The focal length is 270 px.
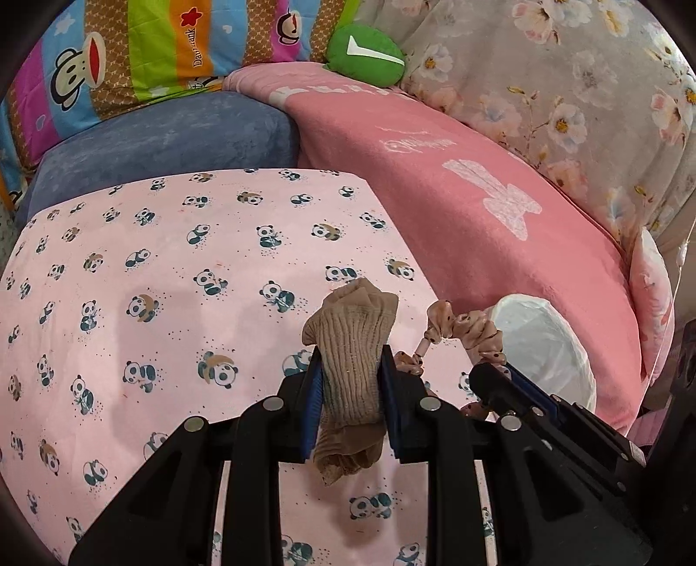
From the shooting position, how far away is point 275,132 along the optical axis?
578 millimetres

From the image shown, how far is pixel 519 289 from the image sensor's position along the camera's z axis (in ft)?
1.247

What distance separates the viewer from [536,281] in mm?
358

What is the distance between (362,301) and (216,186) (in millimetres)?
320

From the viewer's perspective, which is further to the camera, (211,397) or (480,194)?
(480,194)

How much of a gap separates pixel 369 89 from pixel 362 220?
2.376 ft

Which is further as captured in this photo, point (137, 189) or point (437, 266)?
point (437, 266)

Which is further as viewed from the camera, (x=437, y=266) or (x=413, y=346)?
(x=437, y=266)

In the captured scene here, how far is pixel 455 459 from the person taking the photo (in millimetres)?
53

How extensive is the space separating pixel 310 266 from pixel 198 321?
0.130 m

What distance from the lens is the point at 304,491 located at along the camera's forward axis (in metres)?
0.153

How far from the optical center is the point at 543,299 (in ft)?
1.118

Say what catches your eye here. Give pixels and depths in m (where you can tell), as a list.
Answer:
- tan ribbed sock (355, 348): 0.106 m
- blue cushion (173, 139): 0.409 m
- striped monkey-print pillow (130, 57)
- pink panda sheet (173, 283): 0.222 m
- green plush (366, 55): 0.795 m
- pink blanket (478, 196): 0.417 m

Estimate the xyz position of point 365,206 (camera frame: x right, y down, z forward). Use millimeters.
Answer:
(16, -116, 380)

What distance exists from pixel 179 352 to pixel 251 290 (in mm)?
92

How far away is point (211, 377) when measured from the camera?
0.610 ft

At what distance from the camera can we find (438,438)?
6.1 centimetres

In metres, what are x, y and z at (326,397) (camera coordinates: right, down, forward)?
(-0.011, 0.046, 0.104)
